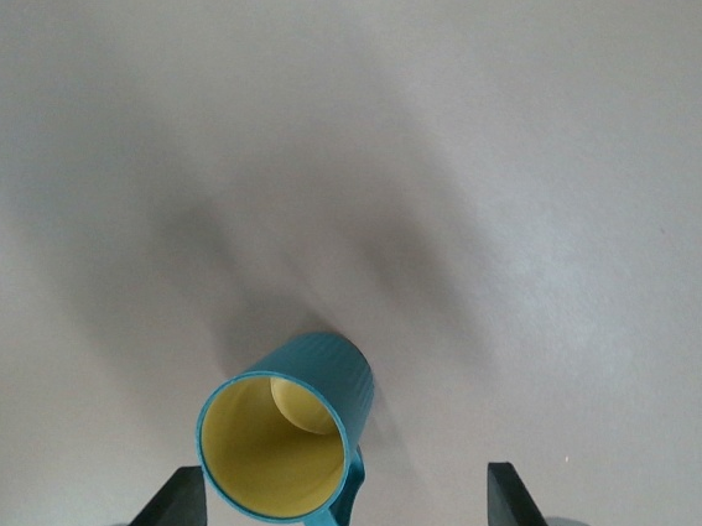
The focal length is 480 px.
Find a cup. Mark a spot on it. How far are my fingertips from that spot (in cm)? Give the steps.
Where the fingertips would meet: at (346, 472), depth ≈ 16.4 cm
Cup: at (280, 428), depth ≈ 31.6 cm
Forward = object depth - fingertip depth = 31.6 - 16.4 = 15.2 cm
Right of the fingertips ≈ -5.4 cm
Down from the fingertips ≈ 2.7 cm
Distance = sqrt(forward^2 + right^2 + down^2) = sqrt(15.2^2 + (-5.4)^2 + 2.7^2) = 16.4 cm
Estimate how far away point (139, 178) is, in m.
0.33
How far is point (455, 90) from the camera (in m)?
0.29
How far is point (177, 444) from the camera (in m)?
0.35
